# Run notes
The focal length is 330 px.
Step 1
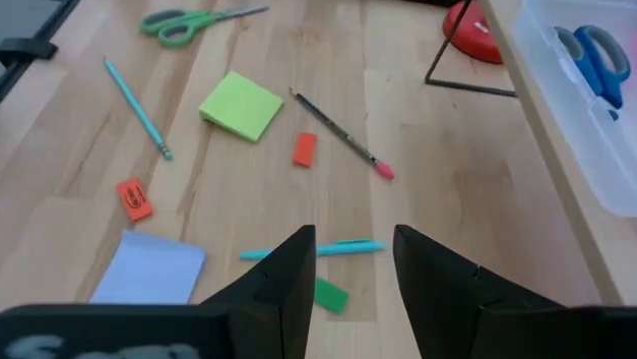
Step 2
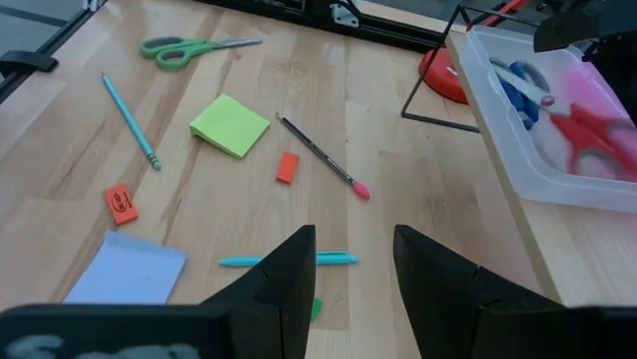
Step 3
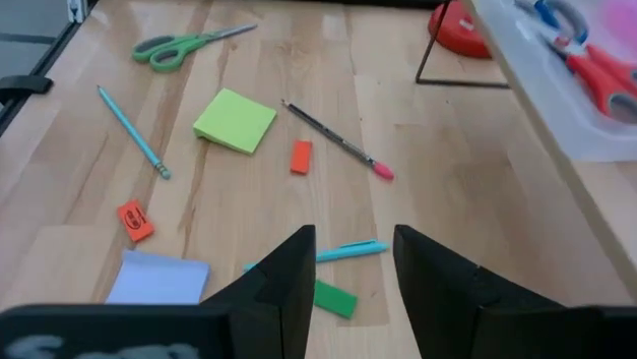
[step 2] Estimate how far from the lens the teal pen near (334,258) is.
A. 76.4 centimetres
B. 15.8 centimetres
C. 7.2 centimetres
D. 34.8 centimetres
D
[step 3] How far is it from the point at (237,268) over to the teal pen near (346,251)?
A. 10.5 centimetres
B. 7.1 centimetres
A
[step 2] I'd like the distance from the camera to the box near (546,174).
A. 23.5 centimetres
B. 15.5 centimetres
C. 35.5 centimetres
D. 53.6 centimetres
A
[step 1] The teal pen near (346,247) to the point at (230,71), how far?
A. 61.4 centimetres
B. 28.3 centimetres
B
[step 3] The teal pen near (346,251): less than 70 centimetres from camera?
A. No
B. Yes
B
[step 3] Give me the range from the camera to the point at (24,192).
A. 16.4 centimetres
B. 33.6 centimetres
B
